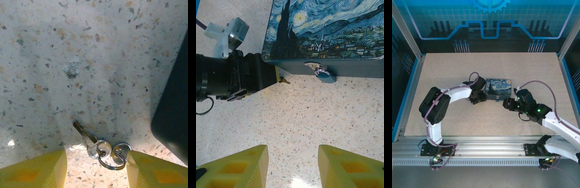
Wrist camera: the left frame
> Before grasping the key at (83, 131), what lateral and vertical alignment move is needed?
Left: 0.3 inches and up: 0.6 inches.
